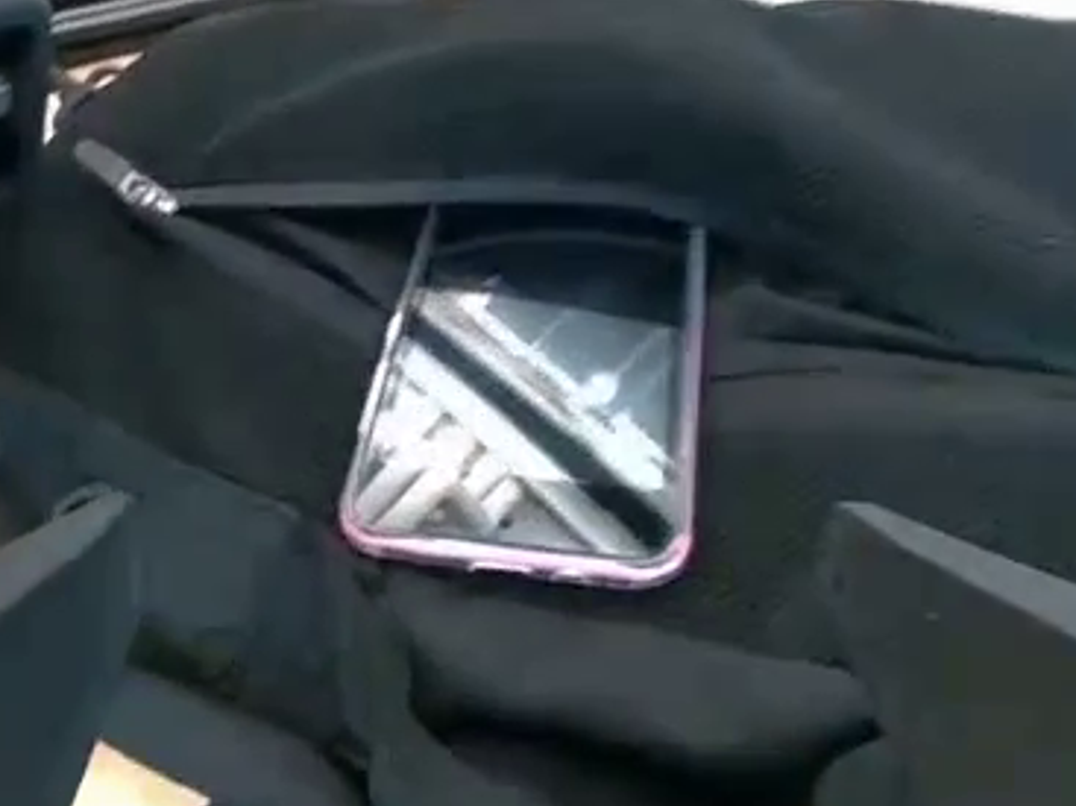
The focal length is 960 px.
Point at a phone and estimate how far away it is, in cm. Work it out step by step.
Position in the image: (526, 458)
Endpoints: (372, 382), (697, 404)
Size in the image = √((697 - 372)² + (404 - 382)²) = 326 px
True size ≈ 7.7 cm
Depth = focal length · true size / size in the image = 960 · 7.7 / 326 = 22.7 cm
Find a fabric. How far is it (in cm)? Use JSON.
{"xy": [1012, 197], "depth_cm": 21.3}
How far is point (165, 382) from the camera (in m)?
0.250
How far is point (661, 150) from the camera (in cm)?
23.3
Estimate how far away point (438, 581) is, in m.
0.213
